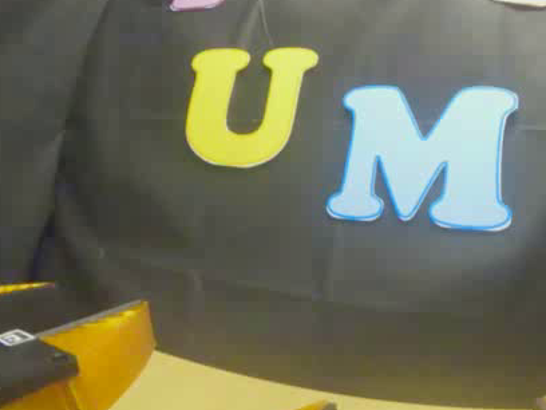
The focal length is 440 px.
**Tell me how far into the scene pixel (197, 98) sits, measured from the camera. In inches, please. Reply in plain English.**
From where the picture was taken, pixel (197, 98) is about 40 in away.

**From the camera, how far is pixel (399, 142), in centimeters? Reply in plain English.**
The camera sees pixel (399, 142) at a depth of 79 cm.

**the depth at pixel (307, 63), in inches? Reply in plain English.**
From where the picture was taken, pixel (307, 63) is about 36 in away.

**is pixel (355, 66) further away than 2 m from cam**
no

